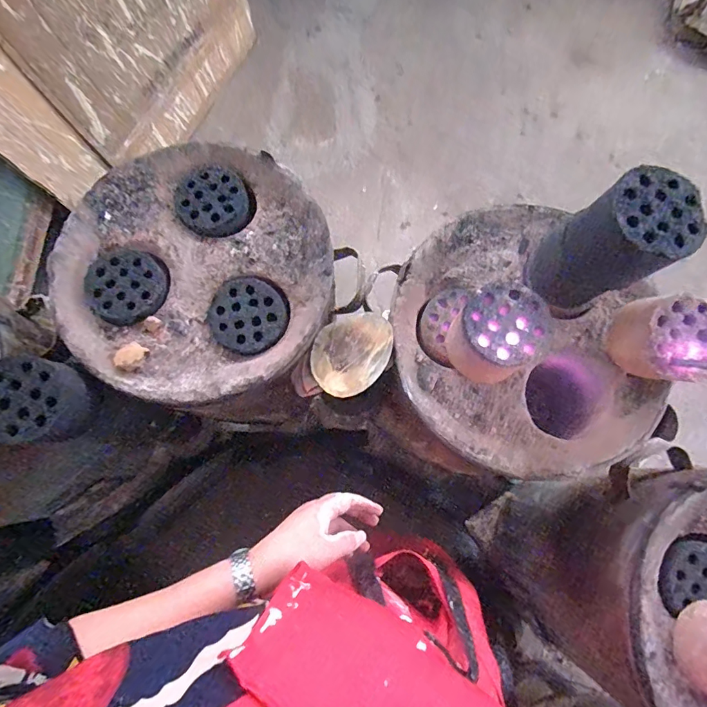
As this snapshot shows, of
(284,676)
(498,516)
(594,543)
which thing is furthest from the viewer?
(498,516)

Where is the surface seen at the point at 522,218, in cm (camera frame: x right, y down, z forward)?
(24.0, -19.1, 62.8)

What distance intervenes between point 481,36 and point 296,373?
1.870 meters

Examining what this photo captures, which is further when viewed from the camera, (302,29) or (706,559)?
(302,29)

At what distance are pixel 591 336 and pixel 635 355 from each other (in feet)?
0.239

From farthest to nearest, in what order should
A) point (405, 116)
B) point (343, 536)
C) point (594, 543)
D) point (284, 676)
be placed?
1. point (405, 116)
2. point (594, 543)
3. point (343, 536)
4. point (284, 676)

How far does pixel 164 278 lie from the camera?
0.599 m

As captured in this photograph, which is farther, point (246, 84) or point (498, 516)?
point (246, 84)

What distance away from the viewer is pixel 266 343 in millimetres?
583

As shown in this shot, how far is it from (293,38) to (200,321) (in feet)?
5.438

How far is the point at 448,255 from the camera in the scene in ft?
2.005

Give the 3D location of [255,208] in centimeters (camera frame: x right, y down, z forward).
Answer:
(-14.0, -20.8, 63.3)

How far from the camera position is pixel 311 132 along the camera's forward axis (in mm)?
1642

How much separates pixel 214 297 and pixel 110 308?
5.14 inches

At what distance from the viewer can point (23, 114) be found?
3.705 ft

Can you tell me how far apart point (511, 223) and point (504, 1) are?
1821mm

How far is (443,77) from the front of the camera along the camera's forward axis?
1700 millimetres

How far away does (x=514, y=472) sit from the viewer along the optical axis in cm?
53.3

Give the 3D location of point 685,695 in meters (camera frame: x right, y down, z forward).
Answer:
(0.376, 0.387, 0.502)

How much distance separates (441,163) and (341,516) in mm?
1474

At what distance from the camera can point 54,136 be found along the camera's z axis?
1.236m

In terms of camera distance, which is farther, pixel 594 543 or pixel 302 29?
pixel 302 29

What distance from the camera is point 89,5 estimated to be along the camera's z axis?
3.833 ft
